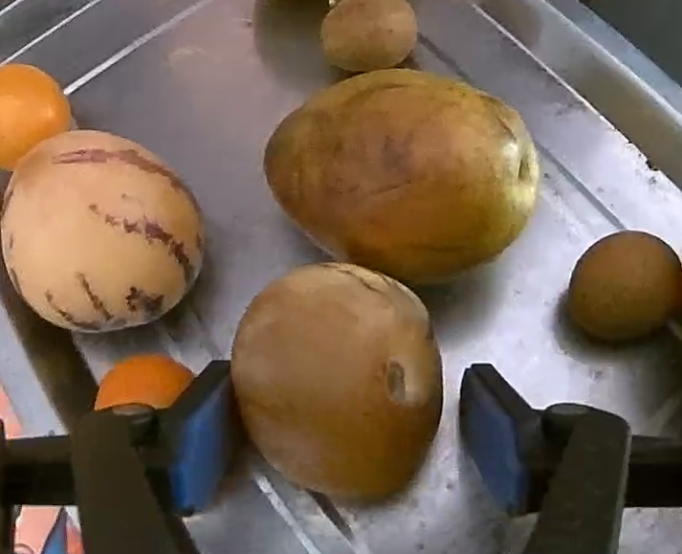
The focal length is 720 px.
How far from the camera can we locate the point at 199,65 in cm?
22.4

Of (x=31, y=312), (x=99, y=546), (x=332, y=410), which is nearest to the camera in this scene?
(x=99, y=546)

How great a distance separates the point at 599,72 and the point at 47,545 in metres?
0.207

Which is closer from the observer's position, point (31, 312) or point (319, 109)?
point (319, 109)

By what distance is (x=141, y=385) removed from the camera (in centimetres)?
15.6

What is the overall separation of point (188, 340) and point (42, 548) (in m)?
0.071

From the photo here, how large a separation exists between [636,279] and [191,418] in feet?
0.353

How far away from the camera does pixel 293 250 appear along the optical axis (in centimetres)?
19.4

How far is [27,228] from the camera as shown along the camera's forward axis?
0.154 meters

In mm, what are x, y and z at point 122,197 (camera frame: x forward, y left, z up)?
(157, 50, 18)

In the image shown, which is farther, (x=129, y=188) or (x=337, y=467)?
(x=129, y=188)

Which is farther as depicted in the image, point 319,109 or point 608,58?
point 608,58

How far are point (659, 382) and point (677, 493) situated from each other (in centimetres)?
8.3

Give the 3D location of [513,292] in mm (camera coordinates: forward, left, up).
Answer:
(183, -45, -4)

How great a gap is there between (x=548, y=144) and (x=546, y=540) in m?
0.151

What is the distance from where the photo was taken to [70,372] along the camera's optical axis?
0.180 meters

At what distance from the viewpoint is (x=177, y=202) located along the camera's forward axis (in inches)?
6.68

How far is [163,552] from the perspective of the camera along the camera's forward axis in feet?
0.223

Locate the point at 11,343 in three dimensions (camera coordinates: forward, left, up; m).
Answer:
(0.175, 0.088, -0.019)

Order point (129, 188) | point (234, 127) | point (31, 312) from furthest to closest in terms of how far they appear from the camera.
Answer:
1. point (234, 127)
2. point (31, 312)
3. point (129, 188)

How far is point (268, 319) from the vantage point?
14.1cm

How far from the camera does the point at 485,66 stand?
212mm
